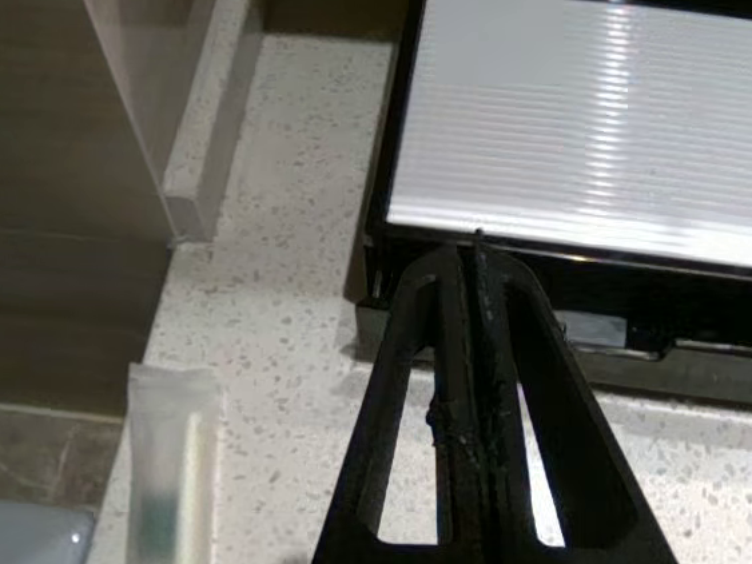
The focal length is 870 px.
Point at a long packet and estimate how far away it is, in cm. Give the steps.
Position in the image: (167, 549)
Opposite edges: (125, 557), (210, 562)
Span in pixels = sqrt((210 - 125)**2 + (562 - 557)**2) = 85 px
Physical span ~ 3.4 cm
Depth = focal length * physical span / span in pixels = 870 * 3.4 / 85 = 34.8 cm
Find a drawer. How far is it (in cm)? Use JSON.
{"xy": [687, 362], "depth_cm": 35.2}
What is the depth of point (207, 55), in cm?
43.9
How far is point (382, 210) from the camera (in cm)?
35.9
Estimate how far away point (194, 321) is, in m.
0.411
